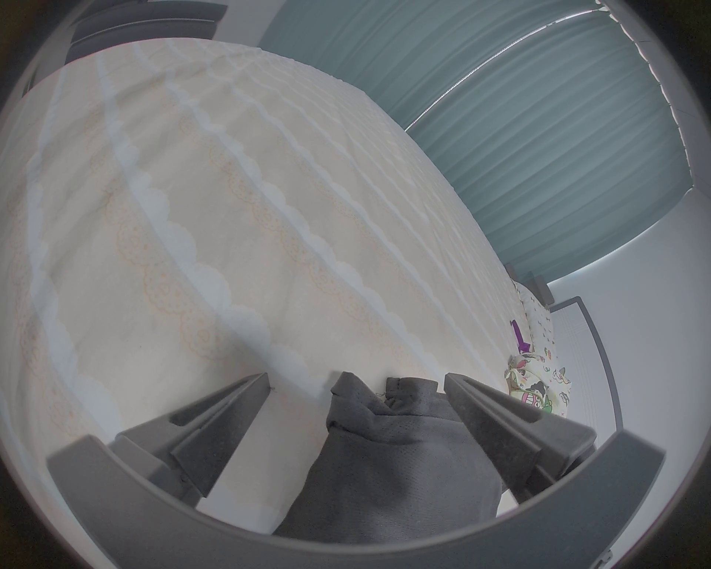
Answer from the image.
**In this image, which is closer: the surface at (183, 351) or the surface at (217, 129)?**
The surface at (183, 351).

**Say the depth of the surface at (248, 431). I need it in cm.**
Around 6.6cm.

**farther from camera: the surface at (289, 248) than the surface at (416, 334)?**
No.

